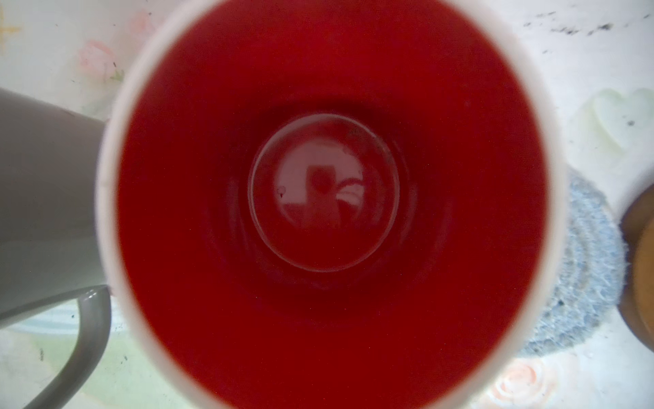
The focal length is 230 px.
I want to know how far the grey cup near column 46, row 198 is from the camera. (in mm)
Its depth is about 68 mm.
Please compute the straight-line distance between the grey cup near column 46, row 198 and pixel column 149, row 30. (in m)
Estimated: 0.130 m.
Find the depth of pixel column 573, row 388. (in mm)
That's 134 mm.
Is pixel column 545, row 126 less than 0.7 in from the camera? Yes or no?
no
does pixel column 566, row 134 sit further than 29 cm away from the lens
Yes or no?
no
